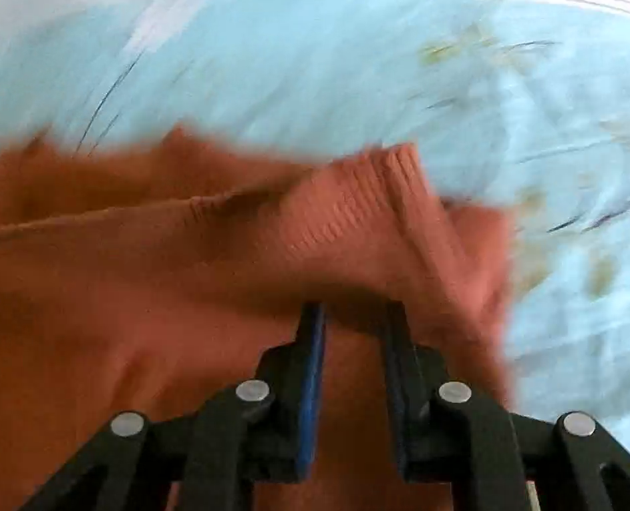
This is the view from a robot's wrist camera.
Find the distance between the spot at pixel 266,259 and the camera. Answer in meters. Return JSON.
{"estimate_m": 0.134}

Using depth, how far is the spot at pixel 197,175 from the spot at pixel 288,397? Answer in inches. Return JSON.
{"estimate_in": 5.0}

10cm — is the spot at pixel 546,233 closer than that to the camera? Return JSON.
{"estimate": false}

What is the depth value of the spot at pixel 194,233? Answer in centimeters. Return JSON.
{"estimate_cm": 13.8}

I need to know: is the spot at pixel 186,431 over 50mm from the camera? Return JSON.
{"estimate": true}

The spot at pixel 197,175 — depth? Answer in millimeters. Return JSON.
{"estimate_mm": 180}

